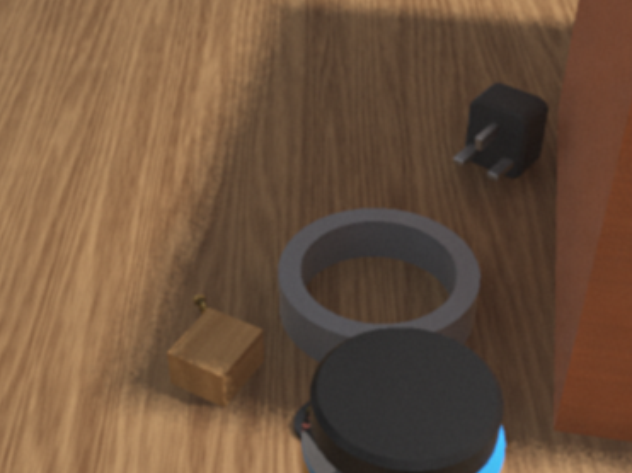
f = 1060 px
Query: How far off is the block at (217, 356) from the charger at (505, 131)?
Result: Around 0.223 meters
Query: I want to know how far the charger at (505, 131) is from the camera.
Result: Around 0.600 meters
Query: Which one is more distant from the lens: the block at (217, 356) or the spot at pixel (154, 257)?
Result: The spot at pixel (154, 257)
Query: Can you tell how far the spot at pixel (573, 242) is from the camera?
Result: Around 0.490 meters
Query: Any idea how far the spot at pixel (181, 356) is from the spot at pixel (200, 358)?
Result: Around 0.009 meters
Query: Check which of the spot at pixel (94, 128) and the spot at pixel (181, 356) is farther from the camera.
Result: The spot at pixel (94, 128)
